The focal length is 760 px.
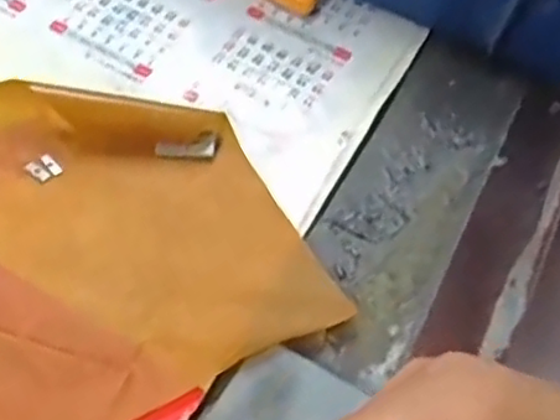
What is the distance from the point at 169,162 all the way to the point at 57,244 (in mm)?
68

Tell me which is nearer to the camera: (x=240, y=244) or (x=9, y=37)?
(x=240, y=244)

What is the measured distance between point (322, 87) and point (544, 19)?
0.111 metres

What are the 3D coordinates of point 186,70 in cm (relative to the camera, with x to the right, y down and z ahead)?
(-4.9, -7.4, 39.8)

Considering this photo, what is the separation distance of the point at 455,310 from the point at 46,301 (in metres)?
0.177

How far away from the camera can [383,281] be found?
353 mm

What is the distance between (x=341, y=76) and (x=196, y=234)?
0.128 metres

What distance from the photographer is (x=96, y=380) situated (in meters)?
0.297

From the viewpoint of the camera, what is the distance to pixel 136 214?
34.2 centimetres

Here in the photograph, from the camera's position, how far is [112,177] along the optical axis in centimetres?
35.1

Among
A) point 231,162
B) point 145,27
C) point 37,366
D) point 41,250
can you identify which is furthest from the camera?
point 145,27

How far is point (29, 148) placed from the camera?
35.3 centimetres

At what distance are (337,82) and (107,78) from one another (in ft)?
0.395

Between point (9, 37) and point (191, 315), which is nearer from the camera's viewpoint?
point (191, 315)

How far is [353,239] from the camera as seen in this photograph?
0.361m

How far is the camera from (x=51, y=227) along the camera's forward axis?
0.332 m

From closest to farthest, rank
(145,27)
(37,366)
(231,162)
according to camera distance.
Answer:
1. (37,366)
2. (231,162)
3. (145,27)

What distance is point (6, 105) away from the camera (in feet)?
1.175

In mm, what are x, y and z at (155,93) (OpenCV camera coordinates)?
(-64, -60, 387)

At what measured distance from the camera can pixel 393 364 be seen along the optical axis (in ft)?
1.086

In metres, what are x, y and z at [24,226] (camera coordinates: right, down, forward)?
(-0.114, 0.007, 0.331)

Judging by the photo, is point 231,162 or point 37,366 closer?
point 37,366

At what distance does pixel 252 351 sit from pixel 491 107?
19.6 cm
